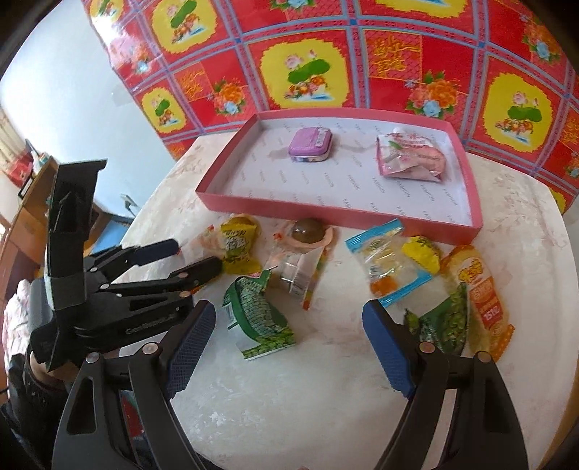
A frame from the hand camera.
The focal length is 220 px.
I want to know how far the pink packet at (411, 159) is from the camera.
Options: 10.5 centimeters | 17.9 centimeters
17.9 centimeters
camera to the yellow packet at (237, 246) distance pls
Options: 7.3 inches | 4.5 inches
7.3 inches
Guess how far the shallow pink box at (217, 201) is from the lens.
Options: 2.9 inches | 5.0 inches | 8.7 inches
8.7 inches
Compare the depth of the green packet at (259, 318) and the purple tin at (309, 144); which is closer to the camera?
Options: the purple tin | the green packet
the green packet
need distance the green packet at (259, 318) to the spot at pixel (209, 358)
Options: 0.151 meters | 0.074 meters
0.074 meters
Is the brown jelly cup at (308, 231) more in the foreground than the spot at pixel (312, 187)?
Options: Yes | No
Yes
